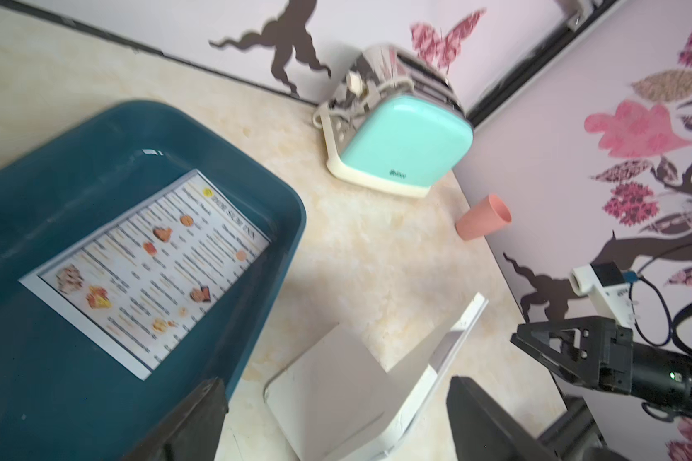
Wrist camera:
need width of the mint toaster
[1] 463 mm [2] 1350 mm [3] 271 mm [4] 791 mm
3
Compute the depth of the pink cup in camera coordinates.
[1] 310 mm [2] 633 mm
2
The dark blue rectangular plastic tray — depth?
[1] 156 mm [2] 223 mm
2
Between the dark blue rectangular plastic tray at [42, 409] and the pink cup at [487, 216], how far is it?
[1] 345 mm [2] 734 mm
2
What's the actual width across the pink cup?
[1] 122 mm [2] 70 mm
2
